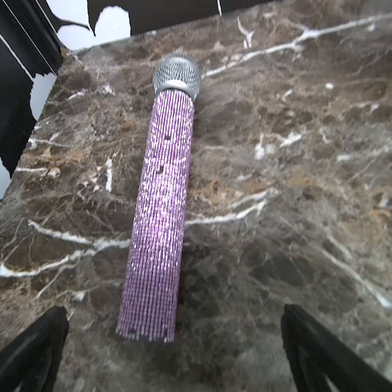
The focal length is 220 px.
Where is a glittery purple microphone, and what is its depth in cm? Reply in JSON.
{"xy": [160, 211], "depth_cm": 15.1}
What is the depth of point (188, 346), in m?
0.143
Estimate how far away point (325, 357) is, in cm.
7.0
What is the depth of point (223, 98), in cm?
24.1
